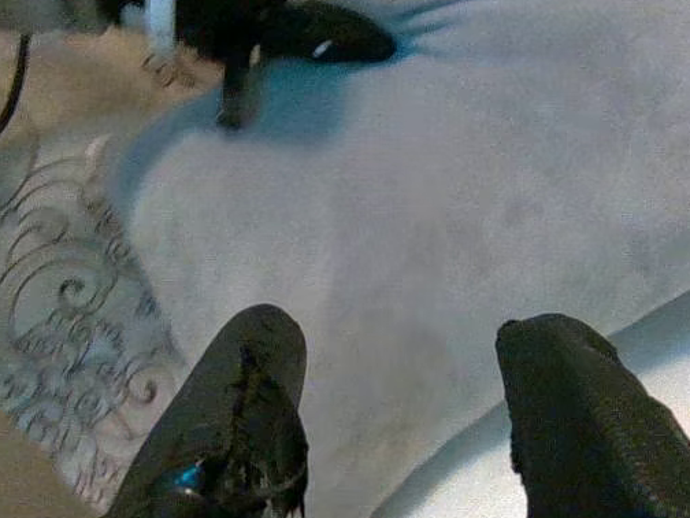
**Question:** Checking: how far is the spot at pixel column 21, row 233 from my camera right now?
**Answer:** 0.293 meters

**Question:** What's the depth to the grey pillow @ column 497, row 191?
**Answer:** 0.244 meters

**Question:** What is the distance between the spot at pixel column 21, row 233 and the grey pillow @ column 497, row 191, measured point to point?
**Answer:** 0.243 meters

**Question:** What's the depth of the spot at pixel column 516, row 221 in this frame?
**Answer:** 0.241 meters

**Question:** Depth to the spot at pixel column 310, row 247, please.
**Answer:** 0.256 meters

